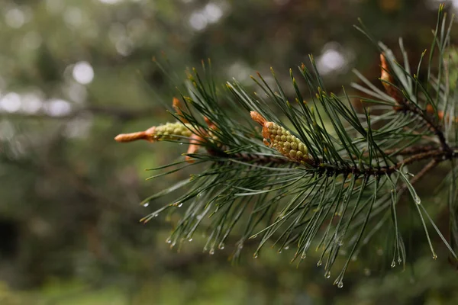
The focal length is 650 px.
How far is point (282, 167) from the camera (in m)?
0.336
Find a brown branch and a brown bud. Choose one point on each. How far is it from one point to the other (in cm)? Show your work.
Brown branch: pixel (411, 107), depth ≈ 34.2 cm
Brown bud: pixel (389, 79), depth ≈ 34.1 cm
Offset in the image plane ≈ 1.9 cm
Depth offset = 34.2 - 34.1 = 0.1 cm
Distance = sqrt(offset in the image plane^2 + depth offset^2) = sqrt(1.9^2 + 0.1^2) = 1.9 cm
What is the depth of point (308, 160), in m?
0.294
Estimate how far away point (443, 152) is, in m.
0.325
